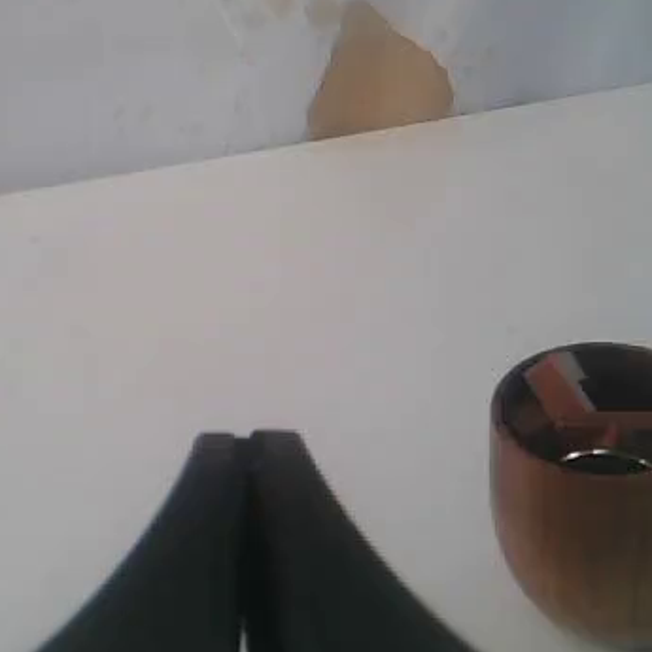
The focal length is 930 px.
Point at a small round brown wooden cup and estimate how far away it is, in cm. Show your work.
Pixel: (615, 486)
Endpoints: (617, 344), (617, 643)
Apparent size = 643 - 344 = 299 px
Physical size ≈ 8.9 cm
Depth = focal length × physical size / apparent size = 930 × 8.9 / 299 = 27.7 cm
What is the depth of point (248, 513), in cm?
9.5
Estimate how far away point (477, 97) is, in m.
0.75
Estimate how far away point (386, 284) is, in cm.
52.5
